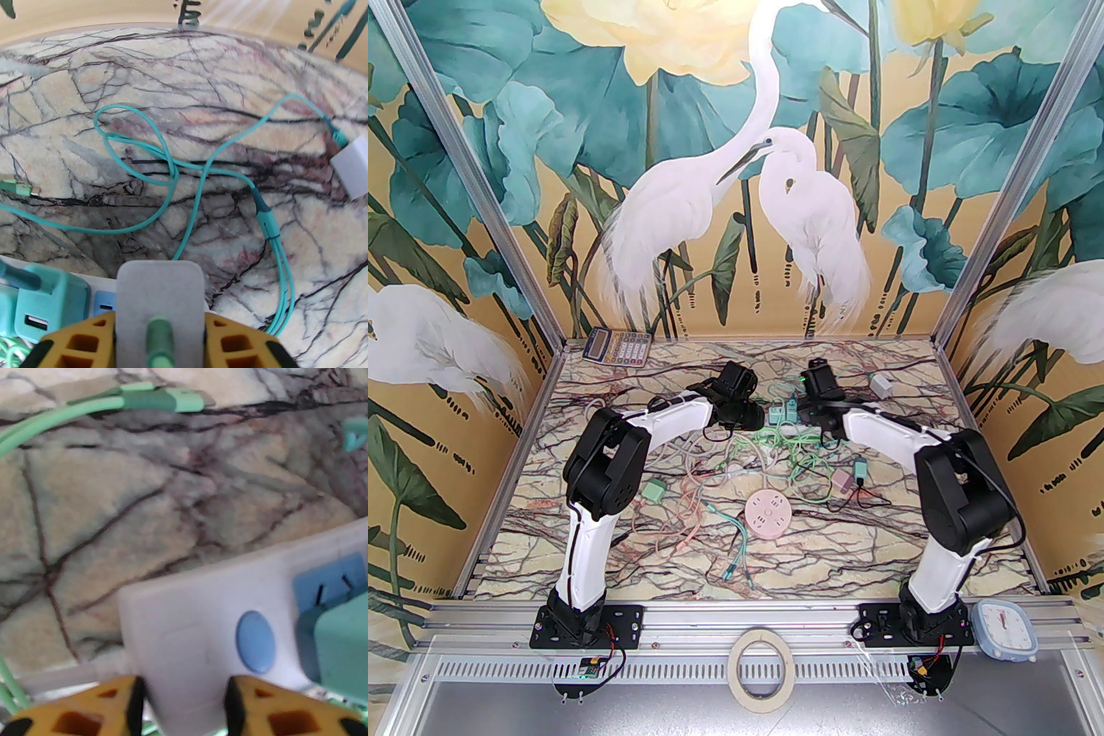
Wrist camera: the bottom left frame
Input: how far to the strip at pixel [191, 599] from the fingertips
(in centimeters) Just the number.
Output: 2.4
